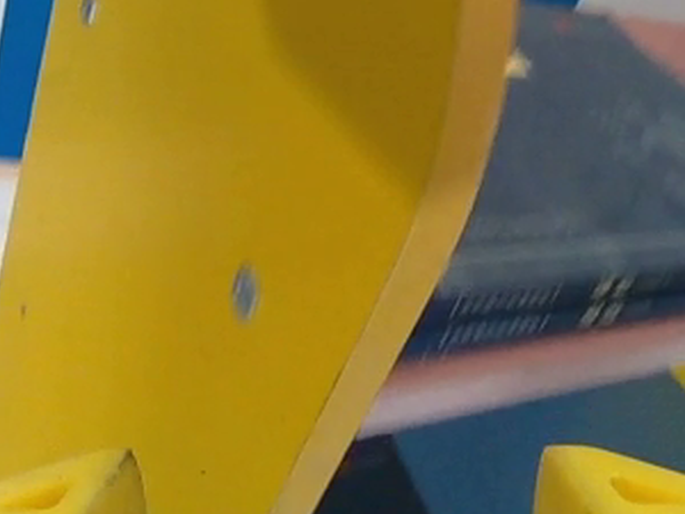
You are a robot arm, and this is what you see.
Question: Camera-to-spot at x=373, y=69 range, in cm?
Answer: 15.7 centimetres

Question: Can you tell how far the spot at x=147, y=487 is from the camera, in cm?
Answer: 24.9 centimetres

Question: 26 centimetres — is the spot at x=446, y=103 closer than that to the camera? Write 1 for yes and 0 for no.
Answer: 1

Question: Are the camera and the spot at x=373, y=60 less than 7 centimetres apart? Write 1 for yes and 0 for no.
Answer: 0

